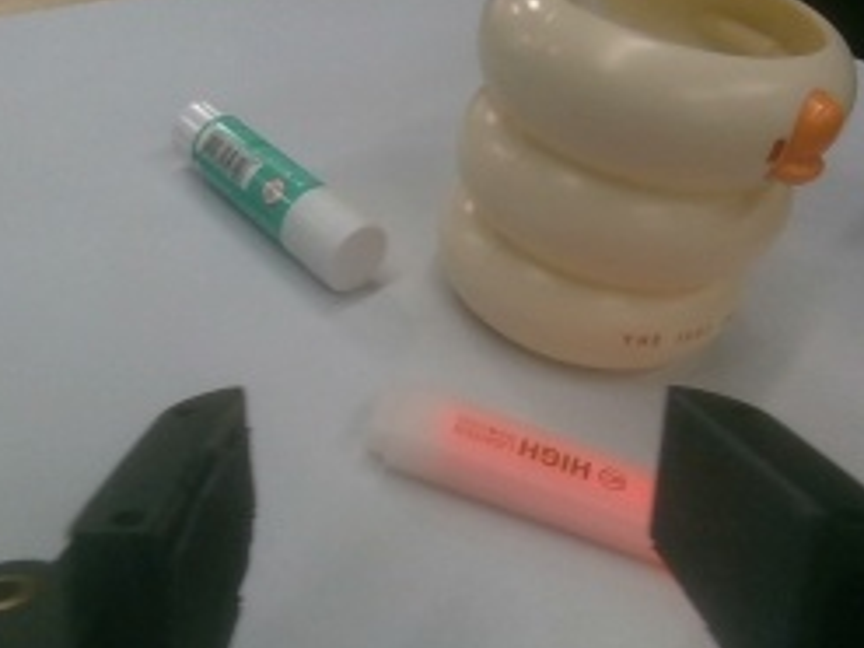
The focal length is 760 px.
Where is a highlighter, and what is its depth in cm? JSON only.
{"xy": [515, 467], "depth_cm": 19.4}
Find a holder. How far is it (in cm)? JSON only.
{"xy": [645, 169], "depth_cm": 18.8}
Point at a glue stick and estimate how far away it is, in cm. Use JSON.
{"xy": [278, 194], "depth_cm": 25.2}
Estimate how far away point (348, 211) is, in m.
0.244
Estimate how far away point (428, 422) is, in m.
0.200
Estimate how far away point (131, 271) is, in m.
0.248
